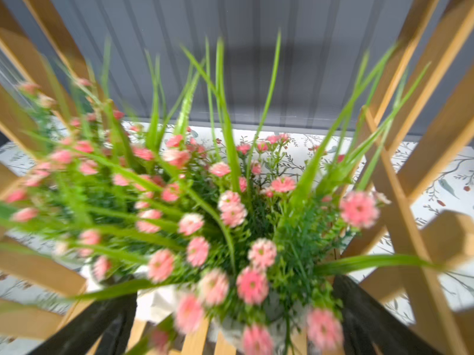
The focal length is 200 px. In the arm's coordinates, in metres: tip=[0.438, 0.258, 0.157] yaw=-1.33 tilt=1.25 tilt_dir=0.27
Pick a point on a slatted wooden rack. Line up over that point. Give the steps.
Slatted wooden rack: pixel (467, 331)
Spot straight below the gripper: (252, 342)
Error right in the image ≈ 0.082 m
Error up in the image ≈ -0.017 m (measured in the arm's xy plane; from this camera angle, the point appears above the landing spot)
Image right, in the arm's axes = (cos(yaw), sin(yaw)) = (cos(-1.33), sin(-1.33)) = (0.238, -0.971)
Image up, in the arm's axes = (-sin(yaw), cos(yaw)) = (0.971, 0.238)
Move = error right × image right + error up × image up = 0.082 × (0.238, -0.971) + (-0.017) × (0.971, 0.238) = (0.003, -0.084) m
Goal = tip + move = (0.438, 0.258) + (0.003, -0.084) = (0.441, 0.174) m
Length of the move = √(0.003² + (-0.084)²) = 0.084 m
Already lined up (within 0.02 m)? 0.084 ≥ 0.02, so no
